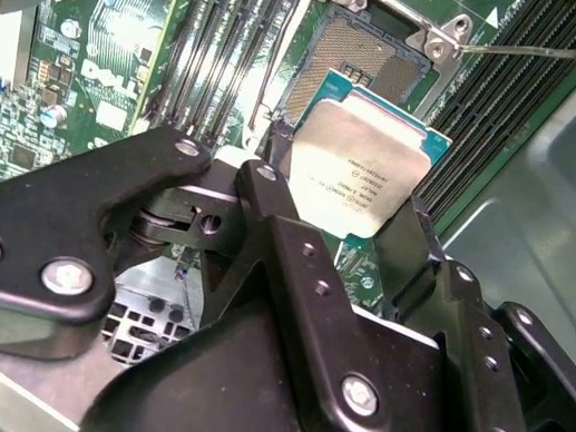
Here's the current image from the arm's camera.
Roughly how far is the spot at pixel 75,391 from the cpu at 365,159 in the actual scene?
(a) 0.050 meters
(b) 0.423 meters
(c) 0.102 meters
(d) 0.208 meters
c

With the spot at pixel 39,197 as zero, what's the depth of the spot at pixel 257,194?
(a) 0.047 meters
(b) 0.028 meters
b

Straight-line distance, the spot at pixel 450,92 to the spot at pixel 76,62?
(a) 0.086 meters
(b) 0.174 meters
(c) 0.351 meters
b

Determine whether the spot at pixel 75,391 is located at a distance greater than 0.03 meters from the camera.
(a) Yes
(b) No
a

The cpu at 365,159 closer than 0.08 meters to the lens?
(a) No
(b) Yes
a

Which would the camera see as farther away: the spot at pixel 450,92 or the spot at pixel 455,256?
(a) the spot at pixel 455,256
(b) the spot at pixel 450,92
a

Find the distance between the spot at pixel 76,62 and the camera.
(a) 0.141 meters
(b) 0.301 meters
(c) 0.441 meters
(d) 0.206 meters
d

i need the depth for the spot at pixel 449,35
(a) 0.184 meters
(b) 0.060 meters
(c) 0.087 meters
(d) 0.127 meters
a

